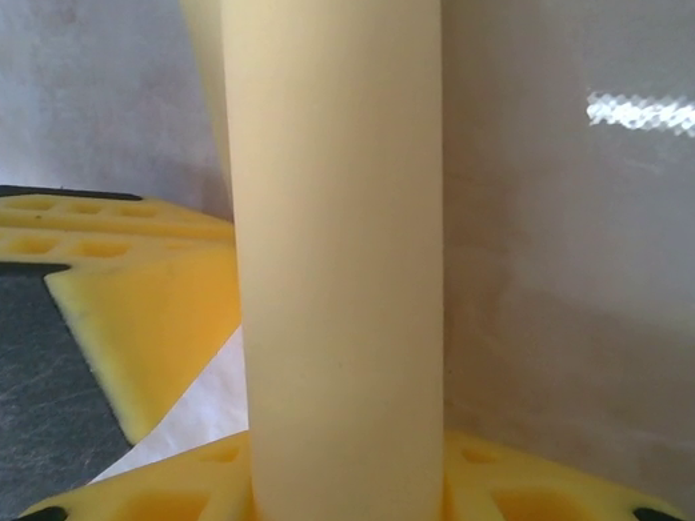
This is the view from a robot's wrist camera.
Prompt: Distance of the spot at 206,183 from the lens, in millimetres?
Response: 138 millimetres or so.

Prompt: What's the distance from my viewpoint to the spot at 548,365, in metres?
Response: 0.087 metres.

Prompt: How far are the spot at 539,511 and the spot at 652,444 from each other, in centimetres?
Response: 2.3 centimetres

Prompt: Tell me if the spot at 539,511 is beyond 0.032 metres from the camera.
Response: yes

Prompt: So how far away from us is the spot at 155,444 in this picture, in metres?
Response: 0.205 metres from the camera.

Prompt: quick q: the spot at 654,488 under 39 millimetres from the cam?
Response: no

